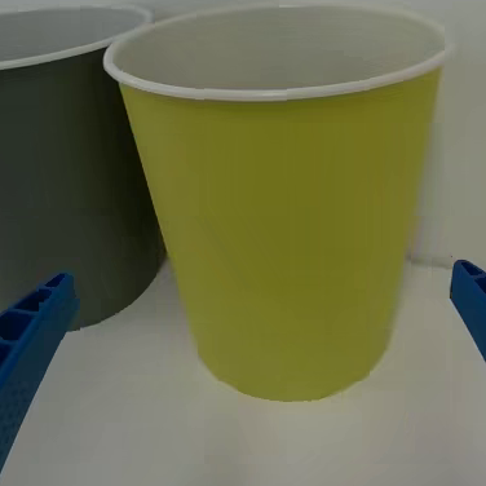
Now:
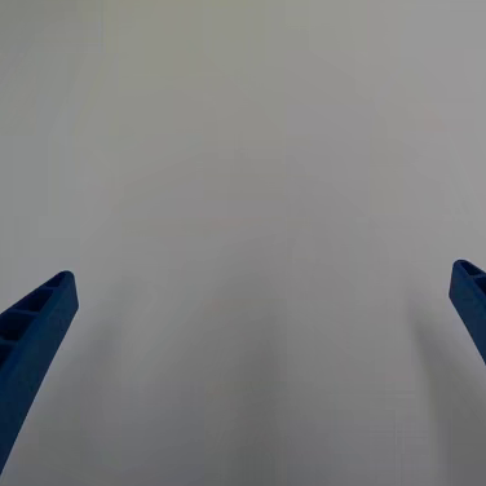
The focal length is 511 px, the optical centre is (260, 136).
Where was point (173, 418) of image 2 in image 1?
out of view
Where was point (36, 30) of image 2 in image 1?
out of view
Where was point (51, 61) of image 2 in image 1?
out of view
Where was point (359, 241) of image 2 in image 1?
out of view
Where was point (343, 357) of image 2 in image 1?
out of view
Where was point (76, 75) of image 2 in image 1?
out of view
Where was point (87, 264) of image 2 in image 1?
out of view
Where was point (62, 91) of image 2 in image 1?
out of view
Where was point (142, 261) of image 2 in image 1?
out of view
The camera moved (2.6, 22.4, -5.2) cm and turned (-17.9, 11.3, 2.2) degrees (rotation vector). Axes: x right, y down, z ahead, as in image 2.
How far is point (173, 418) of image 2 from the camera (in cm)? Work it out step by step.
Match in image 1: out of view, so can't triangulate
Depth ≈ 15.9 cm
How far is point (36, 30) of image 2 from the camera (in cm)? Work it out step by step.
Match in image 1: out of view, so can't triangulate
Depth ≈ 32.9 cm
